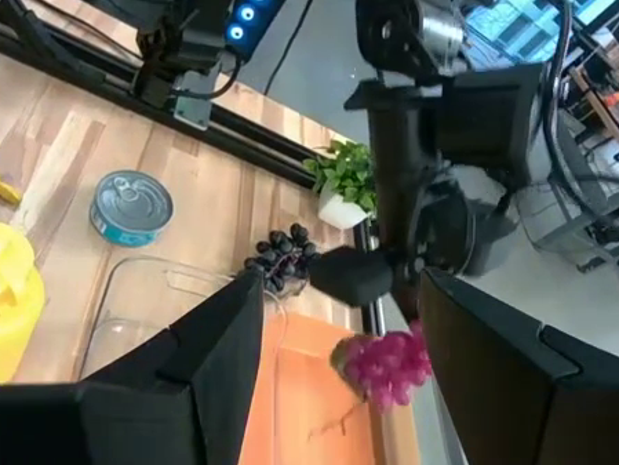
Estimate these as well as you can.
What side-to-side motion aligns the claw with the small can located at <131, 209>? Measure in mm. 207 millimeters left
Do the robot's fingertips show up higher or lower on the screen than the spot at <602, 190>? Lower
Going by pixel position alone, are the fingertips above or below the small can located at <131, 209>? Below
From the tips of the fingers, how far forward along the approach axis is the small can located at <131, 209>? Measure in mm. Around 370 millimeters
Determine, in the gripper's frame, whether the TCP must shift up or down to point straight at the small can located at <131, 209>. Down
